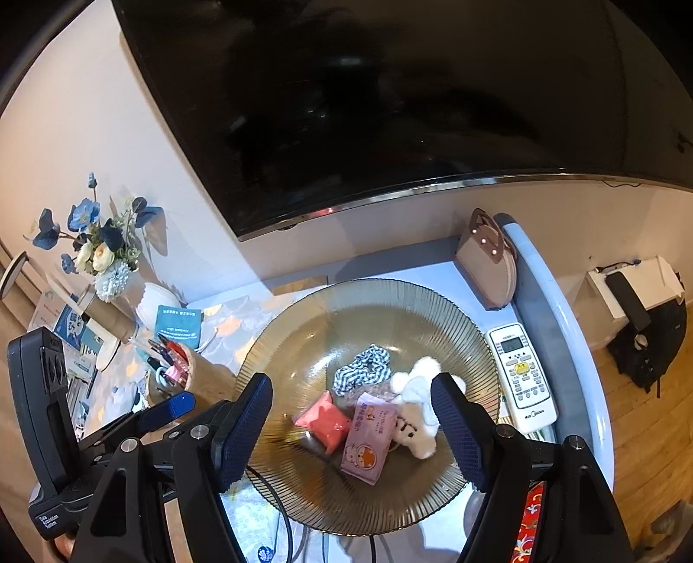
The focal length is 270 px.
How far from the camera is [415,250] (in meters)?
0.41

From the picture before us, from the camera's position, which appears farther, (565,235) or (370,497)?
(565,235)

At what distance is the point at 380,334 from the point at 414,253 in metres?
0.16

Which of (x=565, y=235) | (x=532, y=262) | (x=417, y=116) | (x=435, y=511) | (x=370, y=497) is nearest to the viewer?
(x=435, y=511)

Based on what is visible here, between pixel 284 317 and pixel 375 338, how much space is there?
114mm

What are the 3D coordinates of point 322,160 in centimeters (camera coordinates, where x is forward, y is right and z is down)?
(21.5, -2.5, -13.3)

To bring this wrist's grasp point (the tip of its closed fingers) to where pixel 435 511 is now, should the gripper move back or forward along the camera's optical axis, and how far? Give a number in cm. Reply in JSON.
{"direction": "forward", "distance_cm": 2.3}

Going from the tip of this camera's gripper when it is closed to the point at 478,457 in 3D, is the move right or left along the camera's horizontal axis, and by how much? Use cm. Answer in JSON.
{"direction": "right", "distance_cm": 3.8}

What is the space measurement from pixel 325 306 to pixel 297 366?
8.3 centimetres

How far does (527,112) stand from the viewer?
15.5 centimetres

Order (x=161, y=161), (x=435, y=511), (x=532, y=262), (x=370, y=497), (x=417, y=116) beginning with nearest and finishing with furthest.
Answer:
(x=435, y=511), (x=417, y=116), (x=370, y=497), (x=532, y=262), (x=161, y=161)

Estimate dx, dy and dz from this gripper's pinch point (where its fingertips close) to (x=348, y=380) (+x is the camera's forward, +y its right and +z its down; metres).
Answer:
(0.156, -0.003, 0.043)

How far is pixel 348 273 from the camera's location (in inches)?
16.80

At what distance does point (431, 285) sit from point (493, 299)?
0.311ft

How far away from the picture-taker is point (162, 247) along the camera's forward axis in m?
0.41

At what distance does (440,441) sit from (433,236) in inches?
12.27

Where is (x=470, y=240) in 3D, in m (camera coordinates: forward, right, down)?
(0.315, 0.157, -0.086)

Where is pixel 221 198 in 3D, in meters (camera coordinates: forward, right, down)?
(0.242, -0.134, -0.114)

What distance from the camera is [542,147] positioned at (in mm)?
178

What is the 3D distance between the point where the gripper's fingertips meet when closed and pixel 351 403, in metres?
0.16

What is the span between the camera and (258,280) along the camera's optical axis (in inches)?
19.18

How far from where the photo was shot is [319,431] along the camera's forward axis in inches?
10.31

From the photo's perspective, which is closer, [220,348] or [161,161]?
[161,161]

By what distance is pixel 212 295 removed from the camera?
0.52 meters

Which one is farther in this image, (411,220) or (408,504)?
(411,220)

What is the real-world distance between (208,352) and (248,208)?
27.5cm

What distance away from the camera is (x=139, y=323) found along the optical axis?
568 mm
